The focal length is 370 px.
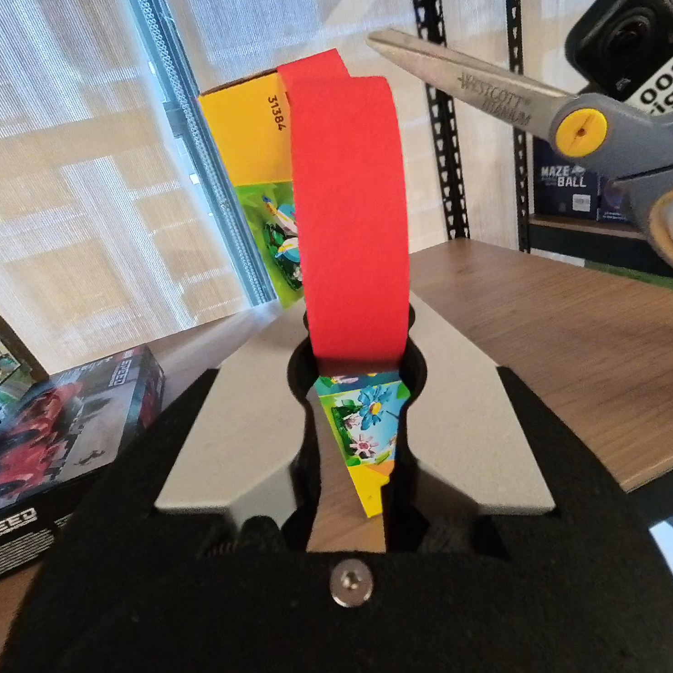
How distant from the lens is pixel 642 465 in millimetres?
230

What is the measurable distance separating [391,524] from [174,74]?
690mm

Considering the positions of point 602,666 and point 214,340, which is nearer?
point 602,666

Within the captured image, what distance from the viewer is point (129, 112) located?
0.58m

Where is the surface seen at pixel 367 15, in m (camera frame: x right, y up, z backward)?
(0.055, 0.544, -0.601)

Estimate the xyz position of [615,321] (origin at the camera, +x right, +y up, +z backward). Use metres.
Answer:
(0.300, 0.017, -0.370)

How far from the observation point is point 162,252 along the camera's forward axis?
67.5 centimetres

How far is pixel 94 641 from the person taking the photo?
49mm

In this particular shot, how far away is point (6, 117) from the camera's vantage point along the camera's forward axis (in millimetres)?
555

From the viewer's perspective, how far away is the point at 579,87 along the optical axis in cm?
72.1

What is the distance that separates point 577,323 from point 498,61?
0.59 meters

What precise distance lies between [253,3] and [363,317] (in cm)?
71.0

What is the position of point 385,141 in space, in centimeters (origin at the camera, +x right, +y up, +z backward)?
(1.1, 4.2, -7.6)

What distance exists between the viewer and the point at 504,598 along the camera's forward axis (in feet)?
0.16

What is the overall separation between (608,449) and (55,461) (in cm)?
43.6

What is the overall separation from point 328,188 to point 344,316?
0.094ft

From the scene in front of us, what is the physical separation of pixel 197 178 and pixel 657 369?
687 millimetres

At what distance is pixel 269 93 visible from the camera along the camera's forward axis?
148 mm

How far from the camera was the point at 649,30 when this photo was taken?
0.17 m

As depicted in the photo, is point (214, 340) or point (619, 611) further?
point (214, 340)
